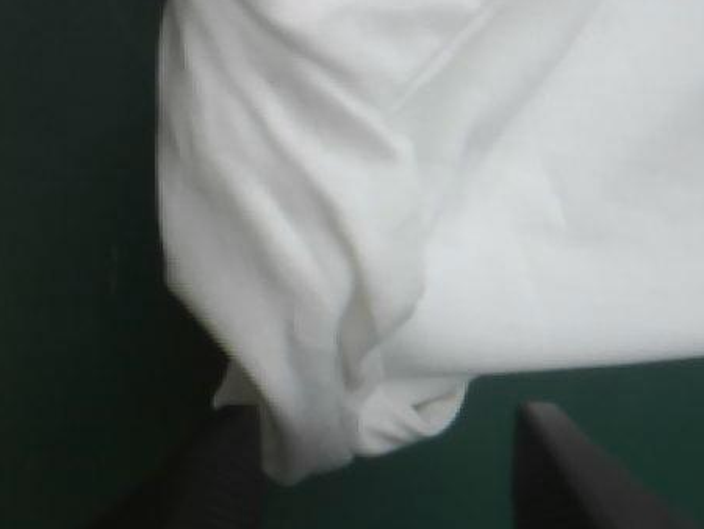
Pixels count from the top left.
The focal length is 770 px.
The T-shirt at pixel <518, 171> is at a depth of 15.4 cm.
Of the spot at pixel <524, 498> and the spot at pixel <125, 449>, the one sitting further away is the spot at pixel <125, 449>.
Of the spot at pixel <204, 443> and the spot at pixel <169, 431>, the camera is closer to the spot at pixel <204, 443>.
The distance separating the spot at pixel <675, 39> and the T-shirt at pixel <518, 171> is roughly 4.3 cm.
The estimated depth of the spot at pixel <696, 0> from the camera is 15.7 cm.
Looking through the camera, the spot at pixel <626, 71> is about 15.6 cm away.
